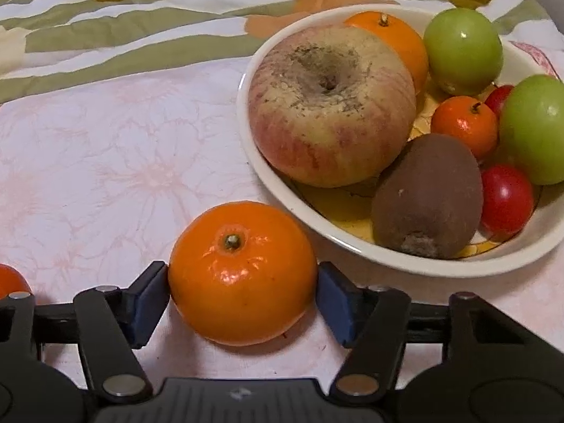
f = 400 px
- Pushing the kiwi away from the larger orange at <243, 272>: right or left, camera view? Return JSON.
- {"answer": "right"}
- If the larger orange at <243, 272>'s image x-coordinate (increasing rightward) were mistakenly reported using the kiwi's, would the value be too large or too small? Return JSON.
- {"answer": "too large"}
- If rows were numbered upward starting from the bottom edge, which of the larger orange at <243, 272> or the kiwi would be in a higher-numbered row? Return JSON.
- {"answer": "the kiwi"}
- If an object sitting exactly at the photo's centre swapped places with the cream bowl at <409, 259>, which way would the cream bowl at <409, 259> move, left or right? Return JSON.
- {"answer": "left"}
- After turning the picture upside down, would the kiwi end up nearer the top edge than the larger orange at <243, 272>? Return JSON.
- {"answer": "no"}
